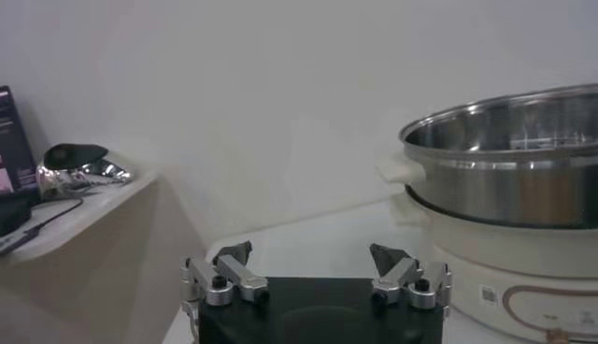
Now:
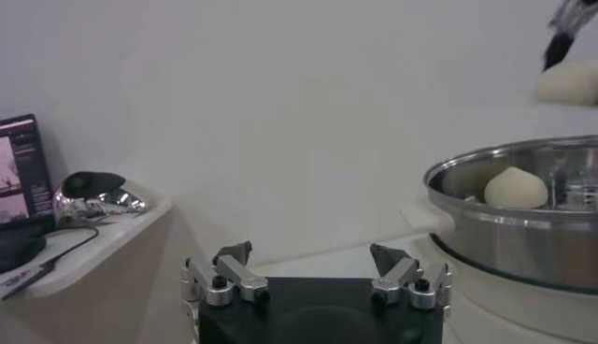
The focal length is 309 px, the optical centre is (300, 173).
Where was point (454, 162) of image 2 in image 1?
[431, 119]
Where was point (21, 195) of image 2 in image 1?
[3, 170]
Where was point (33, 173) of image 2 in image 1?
[13, 147]
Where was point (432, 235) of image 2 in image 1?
[407, 187]
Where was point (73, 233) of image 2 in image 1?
[58, 203]
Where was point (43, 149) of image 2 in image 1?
[21, 121]
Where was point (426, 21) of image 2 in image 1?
out of view
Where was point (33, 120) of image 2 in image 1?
[8, 92]
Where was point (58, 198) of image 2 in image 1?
[41, 171]
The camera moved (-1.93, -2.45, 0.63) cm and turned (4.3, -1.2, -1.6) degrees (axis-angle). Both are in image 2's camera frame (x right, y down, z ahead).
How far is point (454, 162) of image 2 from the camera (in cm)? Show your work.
Same point in image 1: (431, 119)
Lens distortion: small
Without the rotation = (431, 119) rotated by (-4.3, 1.2, 1.6) degrees = (439, 146)
Disparity in y = 146 - 162 = -16 px
Pixels from centre = 146 - 173 = -27 px
Depth = (focal length * move down - pixels from centre * move ahead) / disparity = (309 * (-2.45) - (-27) * 0.63) / (-16) = (-757.05 - (-17.01)) / (-16) = -740.04 / (-16) = 46.3 cm
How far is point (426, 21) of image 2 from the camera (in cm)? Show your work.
Same point in image 1: out of view, so can't triangulate
Depth ~ 63.3 cm
